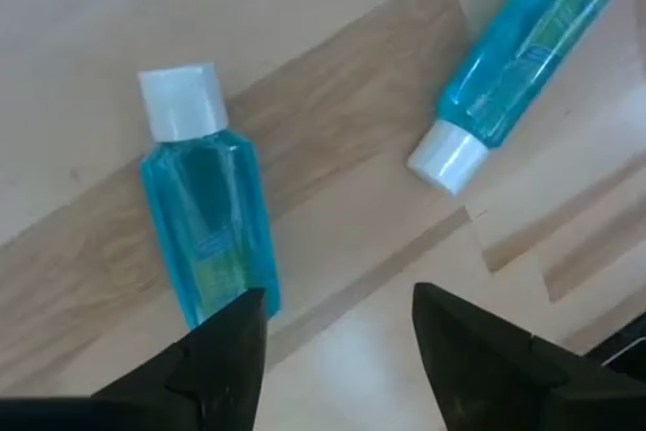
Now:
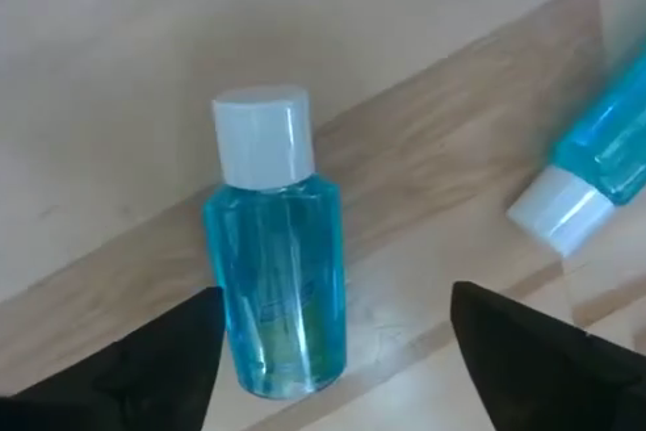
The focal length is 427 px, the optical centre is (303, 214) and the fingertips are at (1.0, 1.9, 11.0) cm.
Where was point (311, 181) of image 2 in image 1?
[226, 135]
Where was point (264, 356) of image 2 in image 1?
[202, 292]
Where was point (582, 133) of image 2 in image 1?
[455, 89]
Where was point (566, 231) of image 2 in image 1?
[452, 172]
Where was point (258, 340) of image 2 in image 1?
[196, 278]
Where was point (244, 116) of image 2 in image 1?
[165, 80]
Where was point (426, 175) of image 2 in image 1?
[334, 134]
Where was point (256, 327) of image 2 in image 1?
[194, 267]
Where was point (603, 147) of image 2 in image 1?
[473, 100]
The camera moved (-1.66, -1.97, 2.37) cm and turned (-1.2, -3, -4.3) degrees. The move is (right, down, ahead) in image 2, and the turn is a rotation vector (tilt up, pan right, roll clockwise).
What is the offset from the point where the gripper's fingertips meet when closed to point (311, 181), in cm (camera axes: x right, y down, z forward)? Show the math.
Same point in image 1: (226, 135)
Lens distortion: small
With the camera's turn undone = (226, 135) rotated by (1.2, 3, 4.3) degrees = (255, 122)
Shift in y = 122 - 181 = -59 px
Pixels from centre = 122 - 214 = -92 px
Depth = (focal length · move down - pixels from centre · move ahead) / shift = (427 · (-1.97) - (-92) · 2.37) / (-59) = (-841.19 - (-218.04)) / (-59) = -623.15 / (-59) = 10.6 cm
Right of the camera = (x - centre x) · depth / focal length = (311 - 303) · 10.6 / 427 = 0.2 cm
Down from the camera = (y - centre y) · depth / focal length = (181 - 214) · 10.6 / 427 = -0.8 cm
From the fingertips = (right, down, depth) - fingertips = (0.2, -0.8, 10.6) - (1.0, 1.9, 11.0) = (-0.8, -2.7, -0.4) cm
Between the fingers? no
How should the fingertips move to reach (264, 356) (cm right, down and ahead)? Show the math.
Same point in image 1: (202, 292)
Lens distortion: small
With the camera's turn undone = (202, 292) rotated by (1.2, 3, 4.3) degrees = (220, 275)
Shift in y = 275 - 356 = -81 px
Pixels from centre = 275 - 214 = 61 px
Depth = (focal length · move down - pixels from centre · move ahead) / shift = (427 · (-1.97) - 61 · 2.37) / (-81) = (-841.19 - 144.57) / (-81) = -985.76 / (-81) = 12.2 cm
Right of the camera = (x - centre x) · depth / focal length = (264 - 303) · 12.2 / 427 = -1.1 cm
Down from the camera = (y - centre y) · depth / focal length = (356 - 214) · 12.2 / 427 = 4.1 cm
From the fingertips = (right, down, depth) - fingertips = (-1.1, 4.1, 12.2) - (1.0, 1.9, 11.0) = (-2.1, 2.2, 1.2) cm
Between the fingers? no
